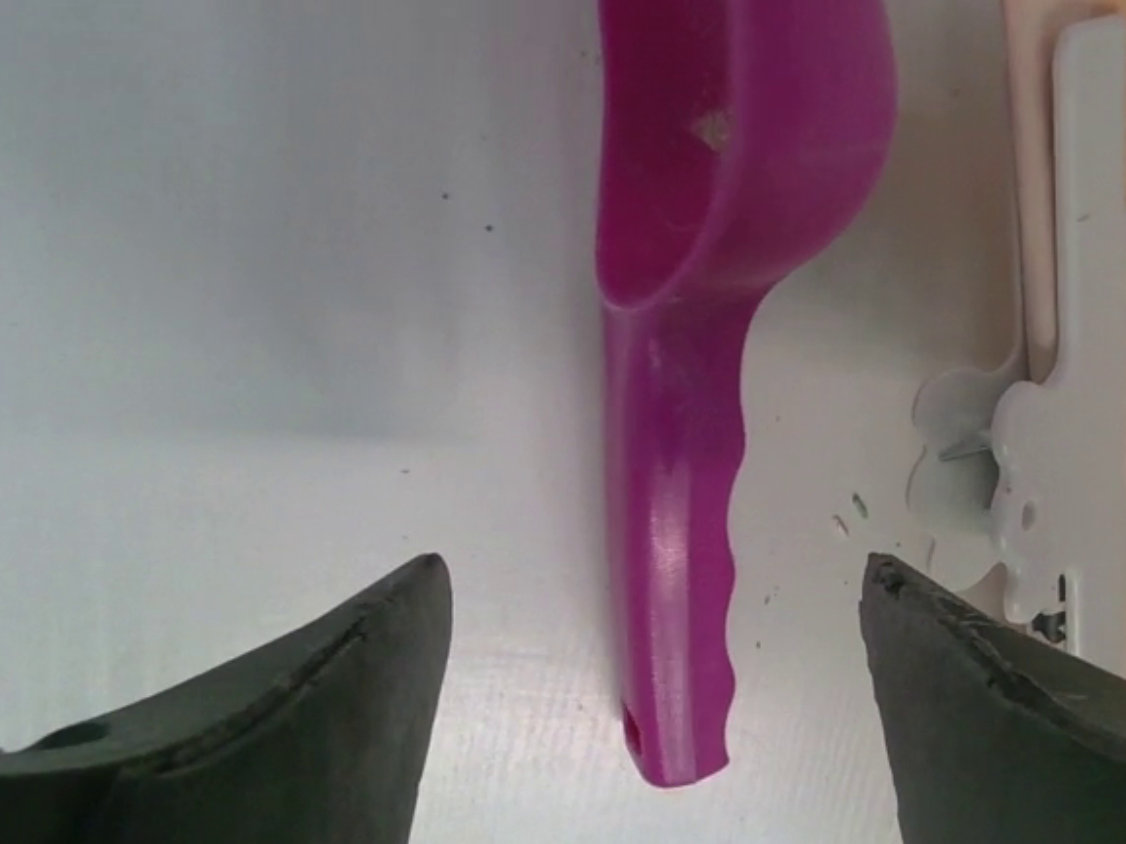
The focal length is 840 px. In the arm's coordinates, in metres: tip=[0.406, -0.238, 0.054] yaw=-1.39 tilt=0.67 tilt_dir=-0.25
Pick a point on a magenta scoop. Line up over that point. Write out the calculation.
Magenta scoop: at (747, 127)
Where the gripper would land: (633, 546)
Gap right in the picture ≈ 0.005 m
Gap up in the picture ≈ 0.070 m
Picture right, in the arm's axes = (cos(yaw), sin(yaw)) = (cos(-1.39), sin(-1.39)) = (0.180, -0.984)
Picture up, in the arm's axes = (-sin(yaw), cos(yaw)) = (0.984, 0.180)
Move = gap right * picture right + gap up * picture up = 0.005 * (0.180, -0.984) + 0.070 * (0.984, 0.180) = (0.070, 0.008) m
Goal = tip + move = (0.406, -0.238) + (0.070, 0.008) = (0.476, -0.230) m
Length of the move = sqrt(0.070^2 + 0.008^2) = 0.070 m
Already lined up (within 0.02 m)? 0.070 >= 0.02, so no
